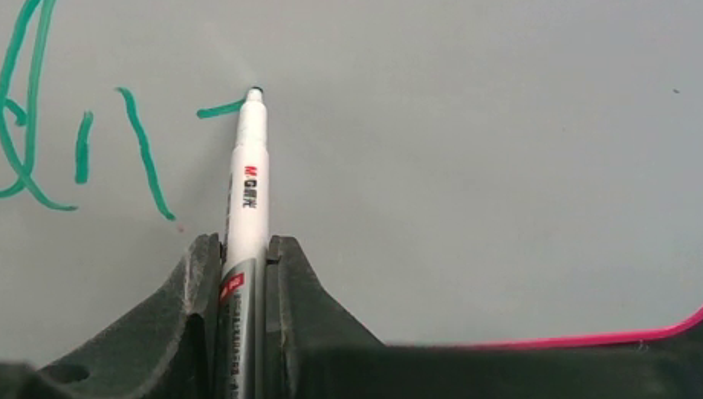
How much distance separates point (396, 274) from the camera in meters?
0.255

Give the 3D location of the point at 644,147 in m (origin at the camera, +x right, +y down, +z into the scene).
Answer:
(0.103, -0.019, 0.245)

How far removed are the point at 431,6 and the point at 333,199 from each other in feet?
0.234

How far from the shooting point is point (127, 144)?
0.642 feet

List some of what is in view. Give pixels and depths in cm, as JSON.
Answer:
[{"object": "white marker", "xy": [248, 184], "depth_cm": 15.9}]

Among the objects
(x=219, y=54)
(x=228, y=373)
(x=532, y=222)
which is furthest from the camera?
(x=532, y=222)

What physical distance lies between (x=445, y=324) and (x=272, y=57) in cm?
14.0

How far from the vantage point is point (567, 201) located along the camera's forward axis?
0.827 feet

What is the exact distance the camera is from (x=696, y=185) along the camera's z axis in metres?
0.263

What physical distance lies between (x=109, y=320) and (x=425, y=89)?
13.9cm

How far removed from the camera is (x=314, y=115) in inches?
8.10

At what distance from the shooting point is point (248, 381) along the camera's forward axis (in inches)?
3.99

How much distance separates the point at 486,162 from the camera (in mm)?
233

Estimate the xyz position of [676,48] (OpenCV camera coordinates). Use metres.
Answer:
(0.104, -0.049, 0.223)

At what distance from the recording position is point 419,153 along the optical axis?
0.224 meters

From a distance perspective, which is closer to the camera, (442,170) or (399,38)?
(399,38)

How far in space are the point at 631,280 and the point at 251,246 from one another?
0.665 ft

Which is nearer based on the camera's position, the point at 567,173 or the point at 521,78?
the point at 521,78
